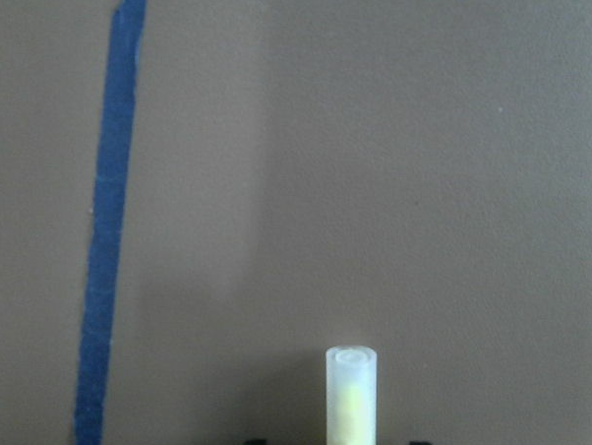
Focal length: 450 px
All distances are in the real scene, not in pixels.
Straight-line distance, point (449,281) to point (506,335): 2.7 cm.
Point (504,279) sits 14.8 cm from the camera.
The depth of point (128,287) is 14.8 cm.
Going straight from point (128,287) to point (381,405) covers 9.2 cm.
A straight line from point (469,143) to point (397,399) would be 8.7 cm long.
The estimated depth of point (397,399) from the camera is 15.3 cm.
